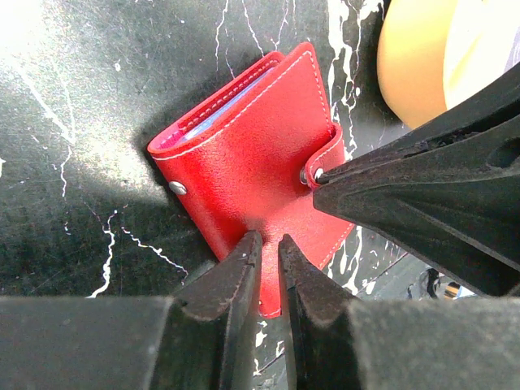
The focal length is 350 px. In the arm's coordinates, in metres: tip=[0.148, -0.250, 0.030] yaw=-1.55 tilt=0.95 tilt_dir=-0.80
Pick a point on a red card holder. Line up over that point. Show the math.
Red card holder: pixel (258, 134)
Where the gripper would land: (263, 238)
Error right in the image ≈ -0.007 m
Error up in the image ≈ 0.045 m
Image right, in the arm's axes = (cos(yaw), sin(yaw)) = (cos(-1.55), sin(-1.55)) = (0.021, -1.000)
Image up, in the arm's axes = (-sin(yaw), cos(yaw)) = (1.000, 0.021)
Move = error right × image right + error up × image up = -0.007 × (0.021, -1.000) + 0.045 × (1.000, 0.021) = (0.045, 0.008) m
New position = tip + move = (0.148, -0.250) + (0.045, 0.008) = (0.193, -0.242) m
Length of the move = √(0.045² + 0.008²) = 0.046 m
Lined up already (within 0.02 m)? 0.046 ≥ 0.02, so no
